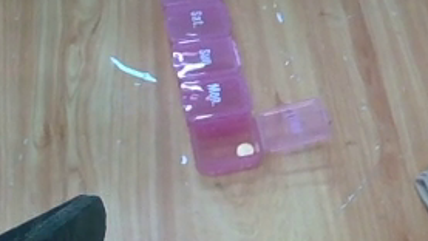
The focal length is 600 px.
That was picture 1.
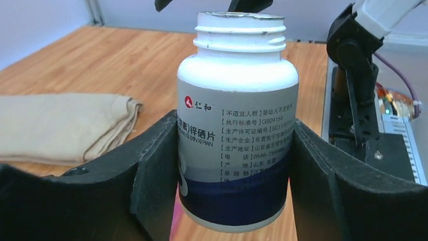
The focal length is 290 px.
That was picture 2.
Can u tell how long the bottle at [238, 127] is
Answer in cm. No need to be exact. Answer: 8 cm
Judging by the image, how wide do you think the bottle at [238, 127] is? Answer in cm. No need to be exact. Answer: 5 cm
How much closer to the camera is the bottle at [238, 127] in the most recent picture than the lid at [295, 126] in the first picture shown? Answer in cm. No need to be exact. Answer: 25 cm
